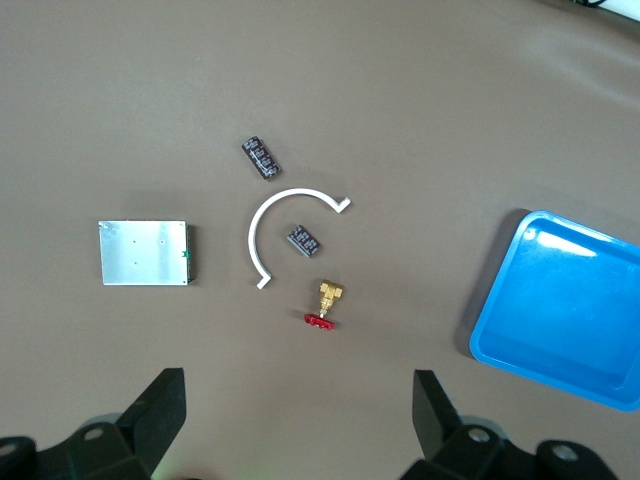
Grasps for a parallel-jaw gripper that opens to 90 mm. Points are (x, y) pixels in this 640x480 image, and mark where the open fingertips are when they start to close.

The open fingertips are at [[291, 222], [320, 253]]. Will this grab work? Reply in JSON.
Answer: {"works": true}

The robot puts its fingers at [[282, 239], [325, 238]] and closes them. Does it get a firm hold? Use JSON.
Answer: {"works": true}

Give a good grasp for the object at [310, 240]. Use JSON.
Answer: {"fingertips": [[293, 250], [314, 229]]}

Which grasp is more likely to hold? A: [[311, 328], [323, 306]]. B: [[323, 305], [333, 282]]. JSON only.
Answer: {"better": "A", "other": "misses"}

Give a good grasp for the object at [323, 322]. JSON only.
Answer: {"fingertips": [[292, 321], [346, 314]]}

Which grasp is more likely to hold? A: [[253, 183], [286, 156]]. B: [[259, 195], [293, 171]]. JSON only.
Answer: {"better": "A", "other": "slips"}

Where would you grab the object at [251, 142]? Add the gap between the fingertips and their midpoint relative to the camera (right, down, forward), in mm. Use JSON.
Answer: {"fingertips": [[249, 168], [274, 149]], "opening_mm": 49, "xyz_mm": [-95, -132, 601]}

